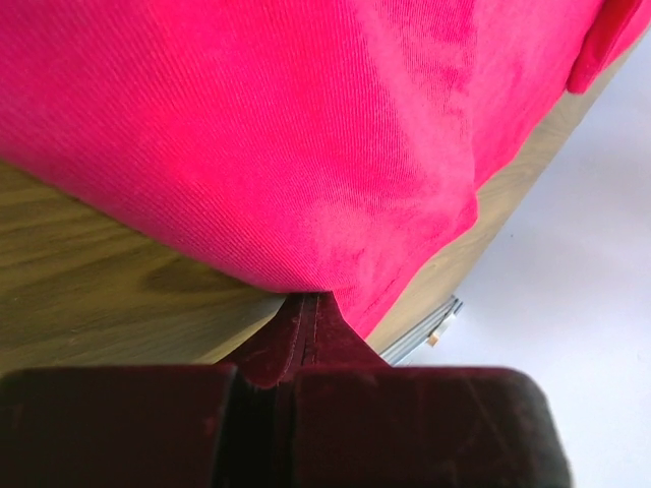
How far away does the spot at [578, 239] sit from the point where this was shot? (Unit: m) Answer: 0.458 meters
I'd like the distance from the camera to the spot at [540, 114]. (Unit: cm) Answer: 23.4 centimeters
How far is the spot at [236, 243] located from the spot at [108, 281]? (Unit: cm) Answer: 2.7 centimeters
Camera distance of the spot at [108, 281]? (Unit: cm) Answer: 7.7 centimeters
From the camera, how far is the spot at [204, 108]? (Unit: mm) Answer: 67 millimeters
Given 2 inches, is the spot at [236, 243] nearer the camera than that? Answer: no
